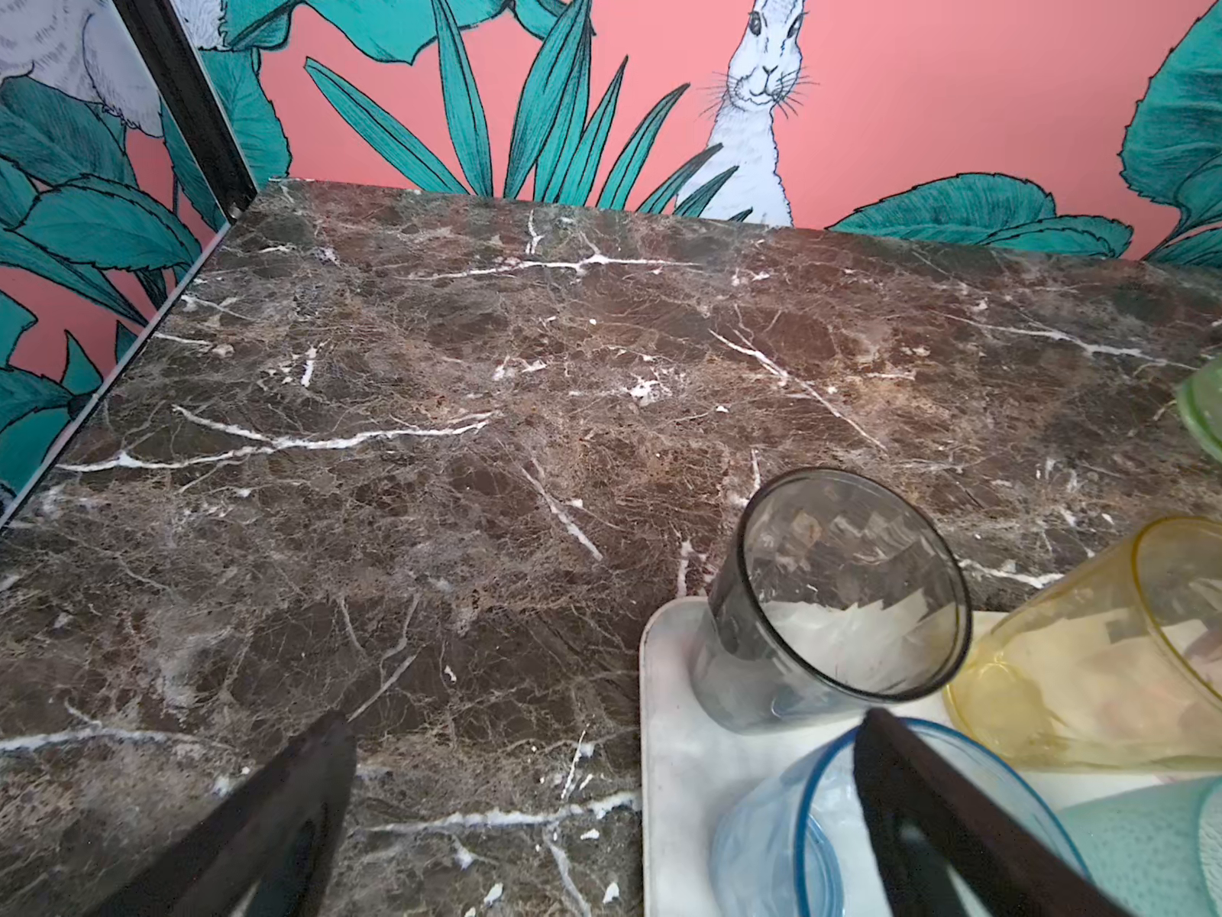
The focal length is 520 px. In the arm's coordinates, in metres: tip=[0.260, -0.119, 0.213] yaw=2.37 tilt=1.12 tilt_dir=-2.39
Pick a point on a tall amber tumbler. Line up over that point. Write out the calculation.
Tall amber tumbler: at (1171, 660)
Where the gripper would land: (553, 821)
Offset right in the picture: about 0.207 m
Offset up in the picture: about 0.033 m
Picture right, in the arm's axes = (cos(yaw), sin(yaw)) = (cos(2.37), sin(2.37)) = (-0.717, 0.697)
Picture up, in the arm's axes = (-sin(yaw), cos(yaw)) = (-0.697, -0.717)
Move = offset right * picture right + offset up * picture up = 0.207 * (-0.717, 0.697) + 0.033 * (-0.697, -0.717) = (-0.171, 0.121) m
Goal = tip + move = (0.260, -0.119) + (-0.171, 0.121) = (0.089, 0.002) m
Distance to move = sqrt((-0.171)^2 + 0.121^2) = 0.209 m
Lined up to begin with (within 0.02 m)? 0.209 >= 0.02, so no
